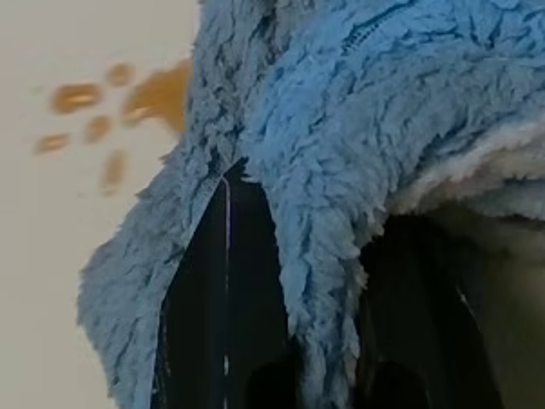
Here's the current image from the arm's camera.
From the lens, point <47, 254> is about 16.5 centimeters away.
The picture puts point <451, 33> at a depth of 10.2 centimeters.
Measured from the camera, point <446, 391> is 7.7 centimeters away.
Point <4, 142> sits 18.2 centimeters from the camera.
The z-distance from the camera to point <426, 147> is 9.7 centimeters.
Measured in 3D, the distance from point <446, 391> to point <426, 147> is 3.4 centimeters.
